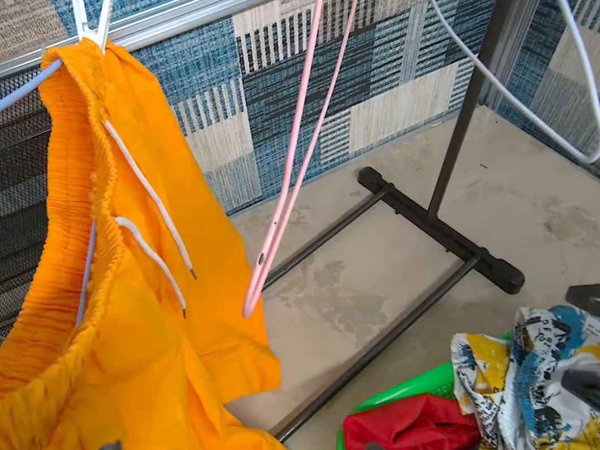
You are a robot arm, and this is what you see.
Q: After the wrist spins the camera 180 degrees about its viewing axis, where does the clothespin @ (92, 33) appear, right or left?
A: Right.
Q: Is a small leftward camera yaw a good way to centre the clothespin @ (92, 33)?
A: Yes.
